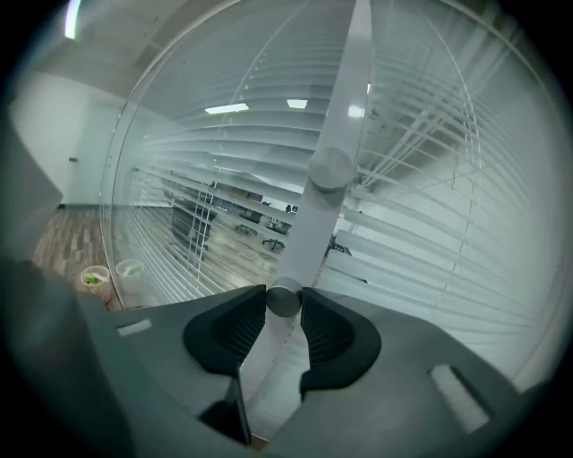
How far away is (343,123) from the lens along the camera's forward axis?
0.345 ft

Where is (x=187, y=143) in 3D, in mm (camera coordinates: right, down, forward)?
(-188, -157, 196)

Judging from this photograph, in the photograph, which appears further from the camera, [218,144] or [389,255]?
[218,144]

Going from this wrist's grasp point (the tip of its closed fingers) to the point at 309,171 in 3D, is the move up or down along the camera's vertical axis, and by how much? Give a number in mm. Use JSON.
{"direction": "up", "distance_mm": 92}

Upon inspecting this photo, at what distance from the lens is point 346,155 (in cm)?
8.2

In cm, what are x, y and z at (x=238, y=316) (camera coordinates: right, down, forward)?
(-2.7, 5.0, 6.5)

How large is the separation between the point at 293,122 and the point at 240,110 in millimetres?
91

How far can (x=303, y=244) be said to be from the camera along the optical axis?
4.28 inches

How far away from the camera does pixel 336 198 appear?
0.324 ft

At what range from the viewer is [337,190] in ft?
0.303

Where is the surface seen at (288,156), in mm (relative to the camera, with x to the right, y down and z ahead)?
(2, -76, 136)

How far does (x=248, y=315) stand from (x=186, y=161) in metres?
0.266

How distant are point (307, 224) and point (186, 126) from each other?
1.015ft

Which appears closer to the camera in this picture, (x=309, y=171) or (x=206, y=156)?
(x=309, y=171)

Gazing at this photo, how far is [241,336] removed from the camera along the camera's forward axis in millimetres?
66

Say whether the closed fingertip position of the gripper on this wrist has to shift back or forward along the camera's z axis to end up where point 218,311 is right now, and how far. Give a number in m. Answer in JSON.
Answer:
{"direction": "back", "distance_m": 0.053}

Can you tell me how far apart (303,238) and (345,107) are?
13.7cm

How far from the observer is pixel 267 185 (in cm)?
14.7

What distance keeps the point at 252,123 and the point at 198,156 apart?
111mm

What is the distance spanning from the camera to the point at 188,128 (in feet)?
0.637

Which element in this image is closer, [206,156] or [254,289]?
[254,289]

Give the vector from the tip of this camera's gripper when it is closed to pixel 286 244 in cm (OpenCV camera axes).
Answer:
(0.7, -3.8, 0.6)

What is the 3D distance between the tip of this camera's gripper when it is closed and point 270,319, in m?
0.045

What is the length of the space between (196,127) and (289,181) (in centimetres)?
21.9

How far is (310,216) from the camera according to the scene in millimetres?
106
